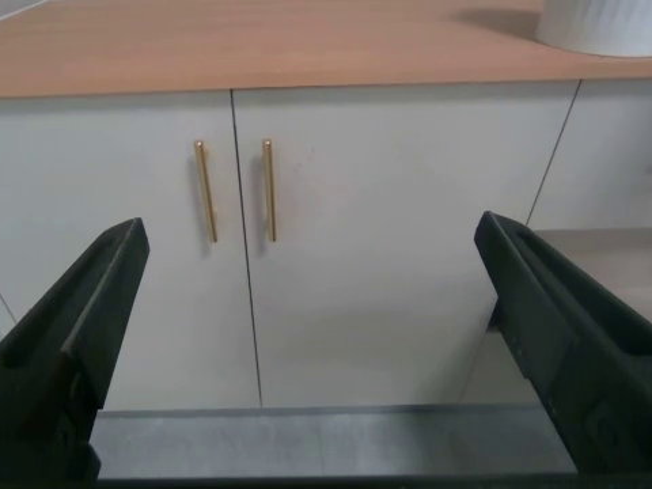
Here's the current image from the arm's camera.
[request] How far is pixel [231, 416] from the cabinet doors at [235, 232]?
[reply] 55.0 centimeters.
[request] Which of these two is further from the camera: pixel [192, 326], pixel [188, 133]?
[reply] Pixel [192, 326].
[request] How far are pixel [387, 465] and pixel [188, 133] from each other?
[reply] 78.6 centimeters.
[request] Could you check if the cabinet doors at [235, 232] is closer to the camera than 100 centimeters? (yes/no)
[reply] Yes.
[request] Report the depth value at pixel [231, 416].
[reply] 98.9 centimeters.
